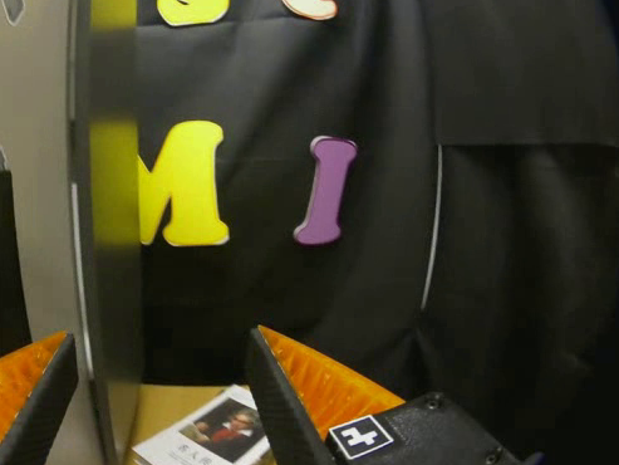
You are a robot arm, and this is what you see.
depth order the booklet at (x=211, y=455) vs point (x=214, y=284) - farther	point (x=214, y=284)
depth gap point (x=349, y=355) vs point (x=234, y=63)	0.282 metres
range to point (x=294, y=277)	0.988 metres
